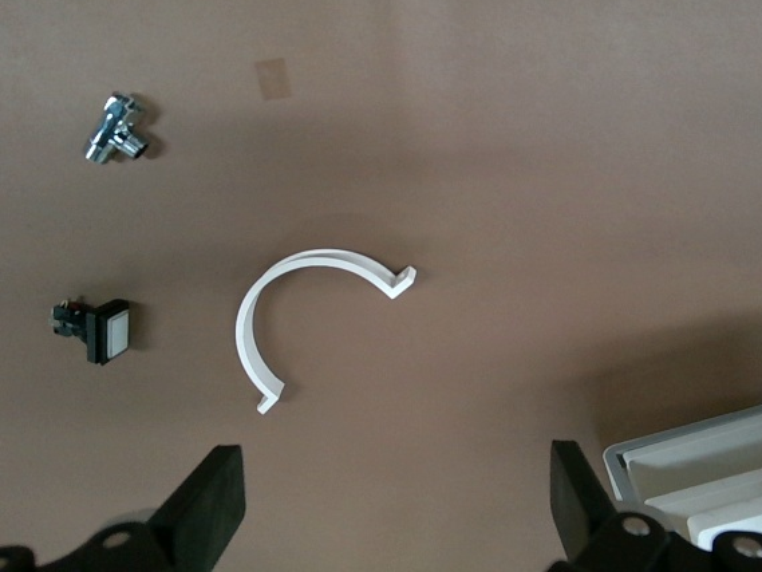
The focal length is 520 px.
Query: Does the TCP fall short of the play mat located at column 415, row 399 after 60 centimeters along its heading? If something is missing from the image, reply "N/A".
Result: N/A
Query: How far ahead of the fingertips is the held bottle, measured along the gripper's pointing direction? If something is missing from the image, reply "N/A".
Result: N/A
